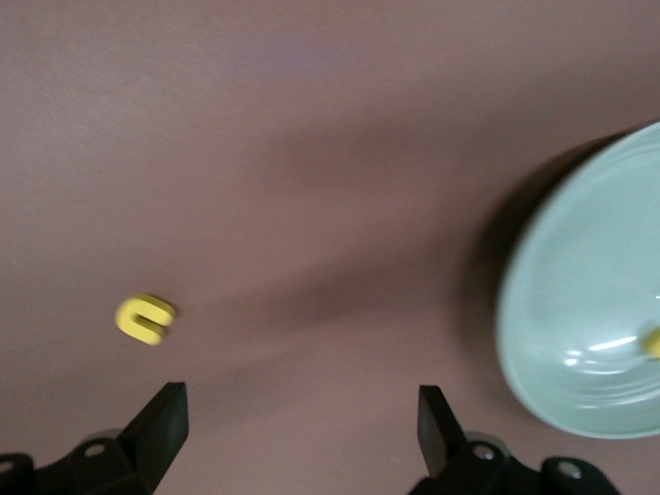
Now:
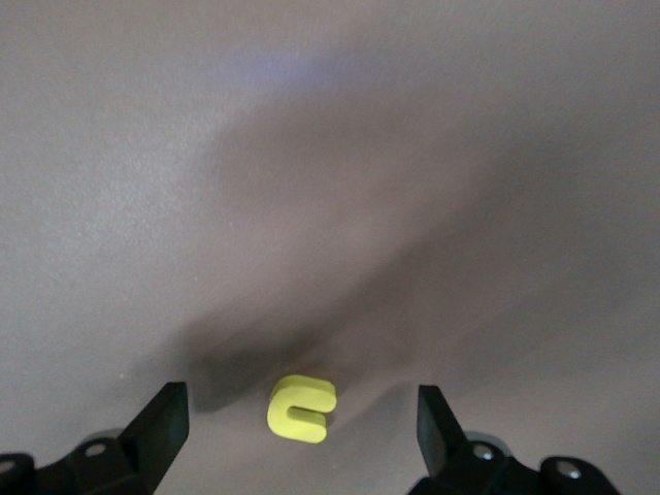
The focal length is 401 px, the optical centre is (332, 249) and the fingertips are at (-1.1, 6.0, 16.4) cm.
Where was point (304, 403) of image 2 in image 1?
[148, 315]
